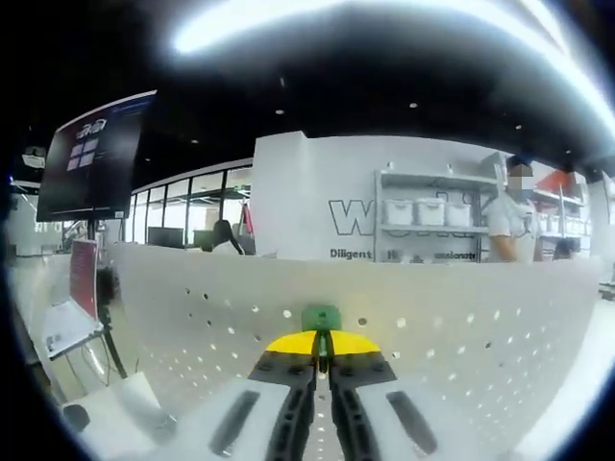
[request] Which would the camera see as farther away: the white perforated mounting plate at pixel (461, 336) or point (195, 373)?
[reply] Point (195, 373).
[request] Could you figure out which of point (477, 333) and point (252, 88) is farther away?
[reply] Point (252, 88).
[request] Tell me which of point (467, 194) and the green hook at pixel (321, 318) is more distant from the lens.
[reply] Point (467, 194).
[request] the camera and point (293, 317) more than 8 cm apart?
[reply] Yep.
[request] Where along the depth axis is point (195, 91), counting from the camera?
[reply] 162.2 cm.
